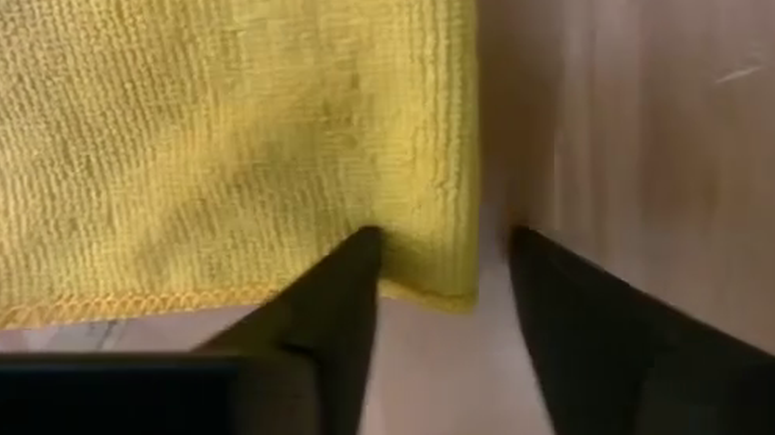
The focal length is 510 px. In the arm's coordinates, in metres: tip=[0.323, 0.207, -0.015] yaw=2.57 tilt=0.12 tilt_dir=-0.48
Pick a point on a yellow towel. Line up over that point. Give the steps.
Yellow towel: pixel (190, 83)
Where the gripper would land: (454, 254)
Error right in the image ≈ -0.051 m
Error up in the image ≈ 0.037 m
Image right, in the arm's axes = (cos(yaw), sin(yaw)) = (cos(2.57), sin(2.57)) = (-0.841, 0.541)
Image up, in the arm's axes = (-sin(yaw), cos(yaw)) = (-0.541, -0.841)
Move = error right × image right + error up × image up = -0.051 × (-0.841, 0.541) + 0.037 × (-0.541, -0.841) = (0.023, -0.059) m
Target = tip + move = (0.323, 0.207) + (0.023, -0.059) = (0.346, 0.148) m
Length of the move = √(0.023² + (-0.059)²) = 0.063 m
Lined up already (within 0.02 m)? 0.063 ≥ 0.02, so no
